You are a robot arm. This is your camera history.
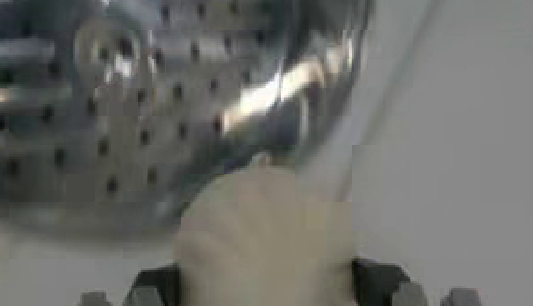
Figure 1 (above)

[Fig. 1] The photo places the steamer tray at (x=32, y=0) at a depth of 306 mm.
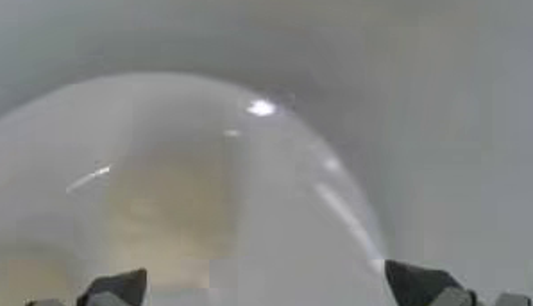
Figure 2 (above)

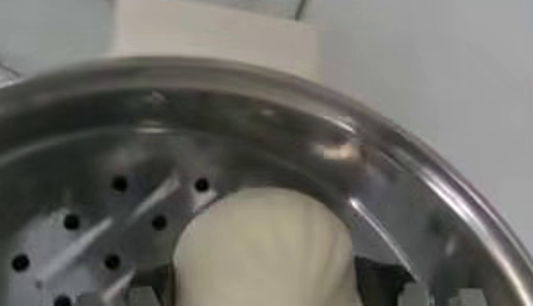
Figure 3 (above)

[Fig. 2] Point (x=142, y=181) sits 364 mm from the camera.
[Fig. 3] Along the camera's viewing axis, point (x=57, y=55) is 398 mm out.
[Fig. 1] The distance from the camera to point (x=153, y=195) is 343 mm.
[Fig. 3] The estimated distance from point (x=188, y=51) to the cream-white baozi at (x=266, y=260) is 86 mm.
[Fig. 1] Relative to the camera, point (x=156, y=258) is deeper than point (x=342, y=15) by 138 mm.
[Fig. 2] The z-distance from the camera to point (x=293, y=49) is 401 mm.
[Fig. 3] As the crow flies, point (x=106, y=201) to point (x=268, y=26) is 98 mm.
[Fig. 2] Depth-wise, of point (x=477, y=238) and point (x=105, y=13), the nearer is point (x=105, y=13).
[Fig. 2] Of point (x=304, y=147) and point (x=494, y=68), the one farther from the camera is point (x=494, y=68).
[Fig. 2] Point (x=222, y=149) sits 373 mm from the camera.
